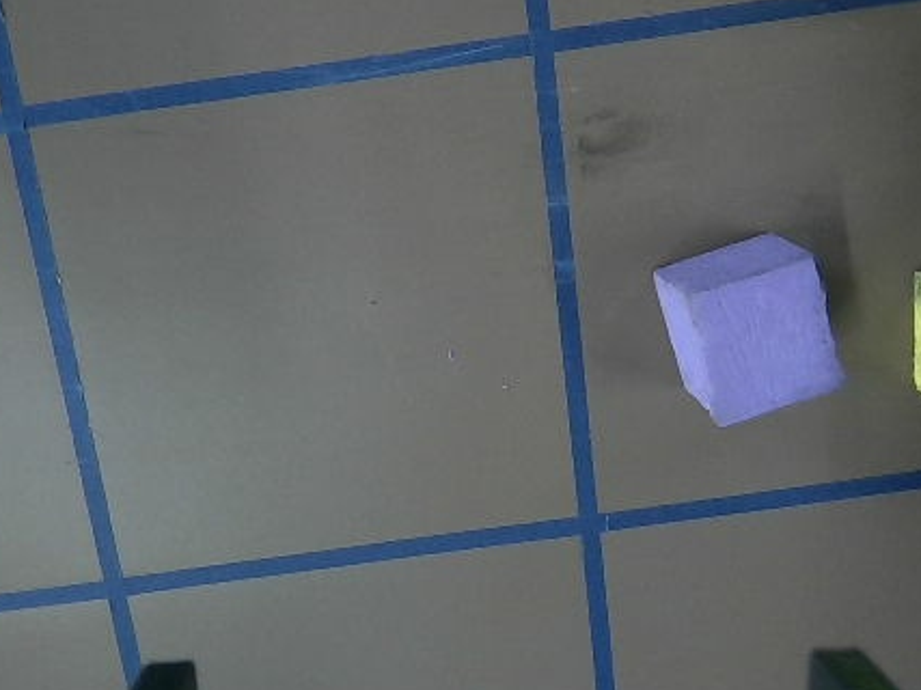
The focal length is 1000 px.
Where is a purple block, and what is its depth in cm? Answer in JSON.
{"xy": [745, 307], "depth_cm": 42.1}
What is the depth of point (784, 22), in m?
0.455
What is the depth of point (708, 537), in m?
0.512
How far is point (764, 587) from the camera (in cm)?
51.9
